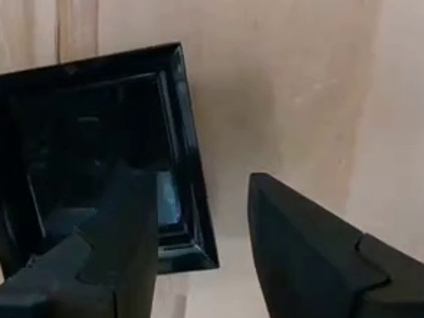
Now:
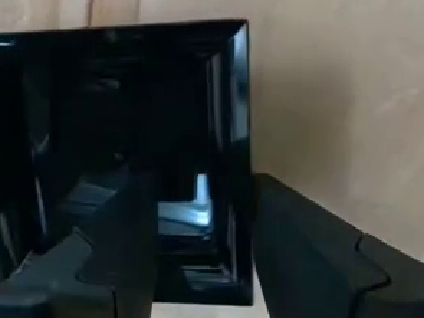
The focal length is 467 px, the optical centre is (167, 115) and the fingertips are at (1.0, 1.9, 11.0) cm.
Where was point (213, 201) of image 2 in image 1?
[177, 189]
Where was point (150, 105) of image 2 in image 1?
[112, 117]
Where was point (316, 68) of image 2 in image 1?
[241, 74]
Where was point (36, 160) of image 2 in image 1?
[31, 175]
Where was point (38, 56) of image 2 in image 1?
[21, 88]
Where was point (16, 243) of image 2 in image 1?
[15, 244]
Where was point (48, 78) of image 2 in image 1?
[33, 106]
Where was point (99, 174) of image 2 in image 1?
[85, 180]
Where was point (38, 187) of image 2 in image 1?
[29, 195]
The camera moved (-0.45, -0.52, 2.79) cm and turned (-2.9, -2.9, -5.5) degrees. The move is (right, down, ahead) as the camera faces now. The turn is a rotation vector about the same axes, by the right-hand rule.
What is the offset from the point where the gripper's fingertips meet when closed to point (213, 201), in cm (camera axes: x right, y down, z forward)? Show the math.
Same point in image 1: (177, 189)
Lens distortion: small
With the camera's turn undone = (177, 189) rotated by (2.9, 2.9, 5.5) degrees = (195, 167)
Shift in y = 167 - 201 = -34 px
Pixels from centre = 167 - 115 = 52 px
Depth = (focal length · move down - pixels from centre · move ahead) / shift = (467 · (-0.52) - 52 · 2.79) / (-34) = (-242.84 - 145.08) / (-34) = -387.92 / (-34) = 11.4 cm
Right of the camera = (x - centre x) · depth / focal length = (213 - 167) · 11.4 / 467 = 1.1 cm
Down from the camera = (y - centre y) · depth / focal length = (201 - 115) · 11.4 / 467 = 2.1 cm
Offset = (right, down, depth) - fingertips = (1.1, 2.1, 11.4) - (1.0, 1.9, 11.0) = (0.1, 0.2, 0.4) cm
Would the fingertips close on that exact spot? yes
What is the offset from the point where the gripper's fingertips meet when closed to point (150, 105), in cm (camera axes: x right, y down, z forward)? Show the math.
Same point in image 1: (112, 117)
Lens distortion: small
With the camera's turn undone = (112, 117) rotated by (2.9, 2.9, 5.5) degrees = (137, 89)
Shift in y = 89 - 105 = -16 px
Pixels from centre = 89 - 115 = -26 px
Depth = (focal length · move down - pixels from centre · move ahead) / shift = (467 · (-0.52) - (-26) · 2.79) / (-16) = (-242.84 - (-72.54)) / (-16) = -170.3 / (-16) = 10.6 cm
Right of the camera = (x - centre x) · depth / focal length = (150 - 167) · 10.6 / 467 = -0.4 cm
Down from the camera = (y - centre y) · depth / focal length = (105 - 115) · 10.6 / 467 = -0.2 cm
Offset = (right, down, depth) - fingertips = (-0.4, -0.2, 10.6) - (1.0, 1.9, 11.0) = (-1.4, -2.1, -0.4) cm
Would the fingertips close on that exact spot? no
